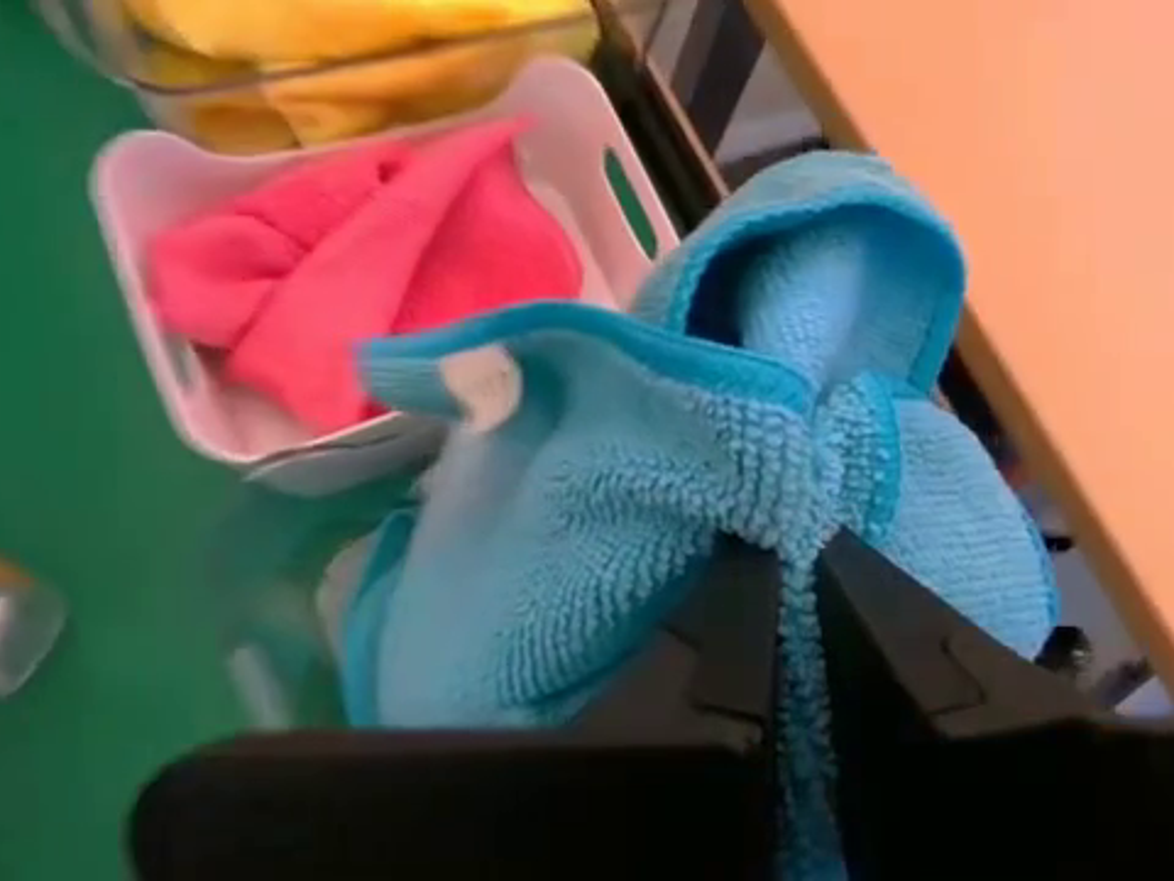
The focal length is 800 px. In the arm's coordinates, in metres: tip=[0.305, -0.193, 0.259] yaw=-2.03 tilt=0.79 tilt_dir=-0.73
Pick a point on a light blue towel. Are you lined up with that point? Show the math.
Light blue towel: at (730, 414)
Spot straight below the gripper: (563, 705)
Offset right in the image ≈ -0.012 m (measured in the arm's xy plane; from this camera angle, the point appears right of the landing spot)
Offset up in the image ≈ 0.014 m
Image right, in the arm's axes = (cos(yaw), sin(yaw)) = (cos(-2.03), sin(-2.03)) = (-0.443, -0.896)
Image up, in the arm's axes = (-sin(yaw), cos(yaw)) = (0.896, -0.443)
Move = offset right × image right + offset up × image up = -0.012 × (-0.443, -0.896) + 0.014 × (0.896, -0.443) = (0.018, 0.005) m
New position = tip + move = (0.305, -0.193) + (0.018, 0.005) = (0.323, -0.188) m
Distance to move = √(0.018² + 0.005²) = 0.019 m
Lined up (within 0.02 m)? 0.019 < 0.02, so yes
